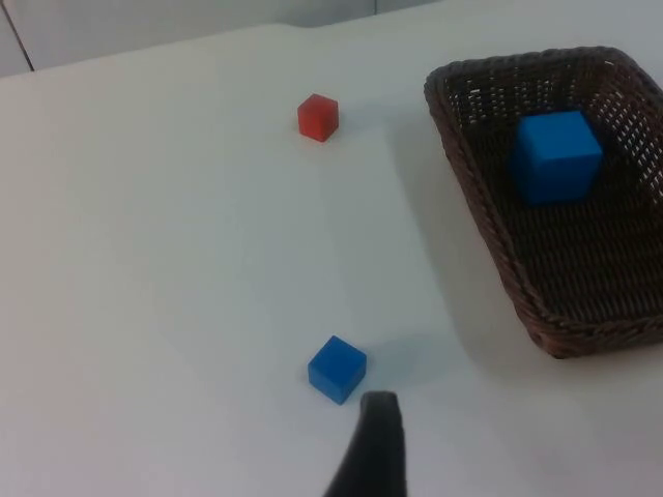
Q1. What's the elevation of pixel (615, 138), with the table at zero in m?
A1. around 0.019 meters

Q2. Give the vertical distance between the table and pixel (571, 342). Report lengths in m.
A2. around 0.064 meters

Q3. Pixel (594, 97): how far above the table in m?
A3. around 0.034 meters

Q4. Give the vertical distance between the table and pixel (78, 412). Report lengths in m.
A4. around 0.000 meters

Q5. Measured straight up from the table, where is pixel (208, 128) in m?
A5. around 0.000 meters

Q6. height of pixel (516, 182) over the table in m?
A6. around 0.020 meters

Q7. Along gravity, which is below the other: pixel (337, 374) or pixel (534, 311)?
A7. pixel (337, 374)

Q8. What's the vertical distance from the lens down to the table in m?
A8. around 0.391 meters

